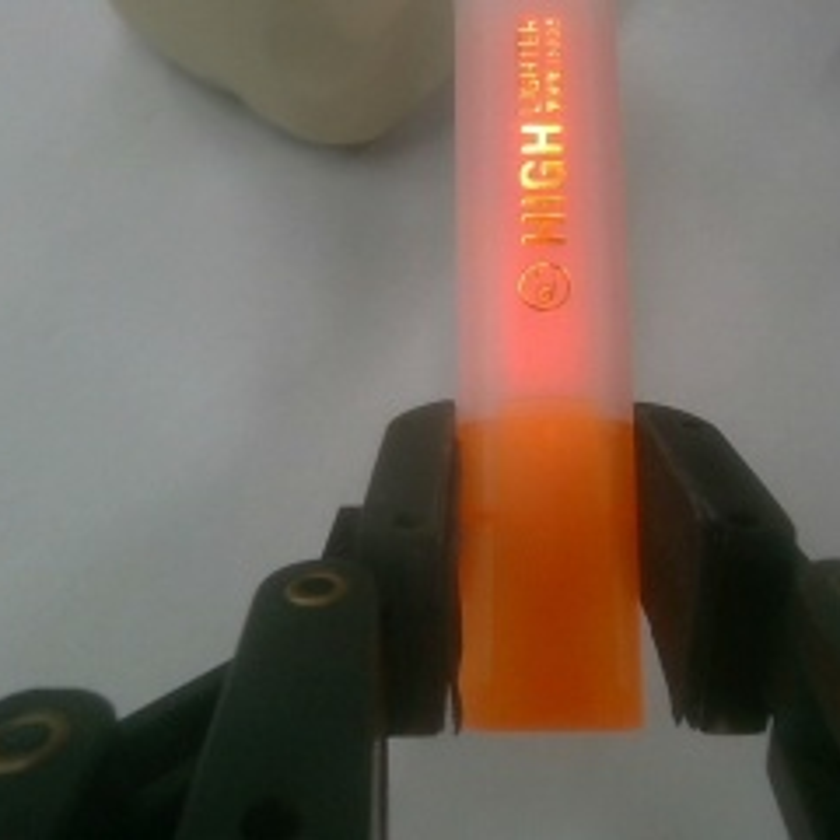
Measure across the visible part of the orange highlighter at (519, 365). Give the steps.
Real size ≈ 1.9 cm
Opposite edges: (461, 366), (629, 365)
Size in the image = √((629 - 461)² + (366 - 365)²) = 168 px
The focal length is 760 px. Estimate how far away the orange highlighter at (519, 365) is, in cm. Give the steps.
Distance from the camera = focal length × real size / size in the image = 760 × 1.9 / 168 = 8.6 cm
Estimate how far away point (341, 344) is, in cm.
16.3
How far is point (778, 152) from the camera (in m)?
0.185
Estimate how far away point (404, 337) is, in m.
0.164
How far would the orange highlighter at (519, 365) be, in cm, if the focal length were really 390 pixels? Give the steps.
Distance from the camera = focal length × real size / size in the image = 390 × 1.9 / 168 = 4.4 cm
